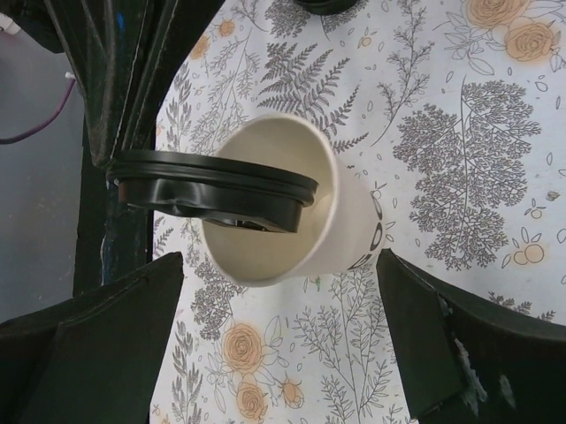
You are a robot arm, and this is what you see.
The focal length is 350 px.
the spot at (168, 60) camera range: 115 millimetres
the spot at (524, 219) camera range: 215 millimetres
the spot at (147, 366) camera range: 111 millimetres
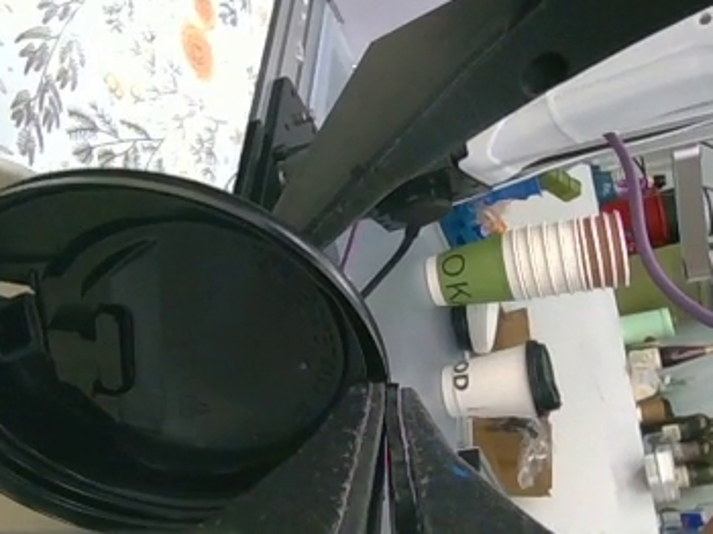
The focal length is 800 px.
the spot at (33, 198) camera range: 141 millimetres
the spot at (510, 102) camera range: 160 millimetres
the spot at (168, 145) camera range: 451 millimetres
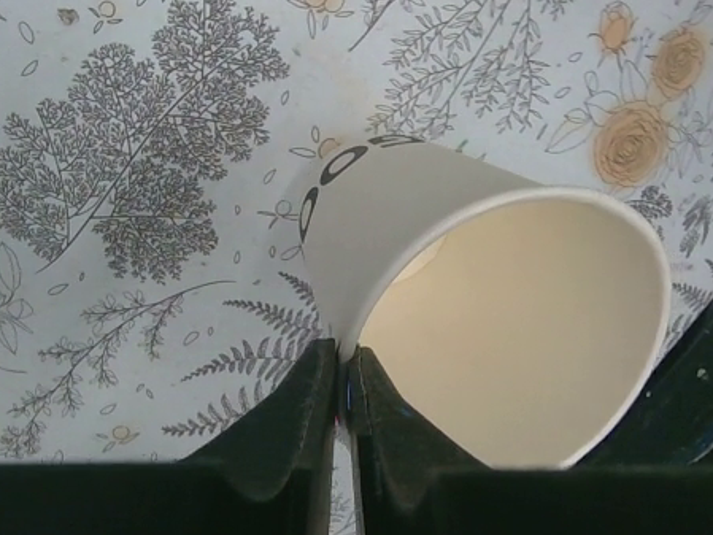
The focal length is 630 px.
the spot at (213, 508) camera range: 41 millimetres
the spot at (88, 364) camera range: 272 millimetres
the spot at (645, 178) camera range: 308 millimetres
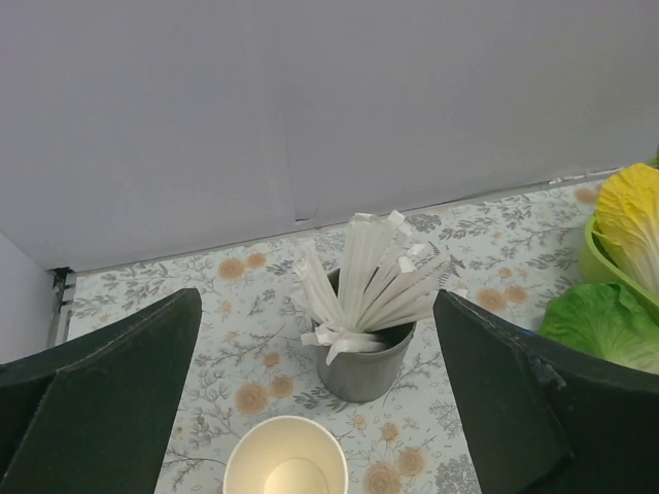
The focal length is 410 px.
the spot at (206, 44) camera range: 417 millimetres
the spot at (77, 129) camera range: 457 millimetres
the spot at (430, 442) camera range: 472 millimetres
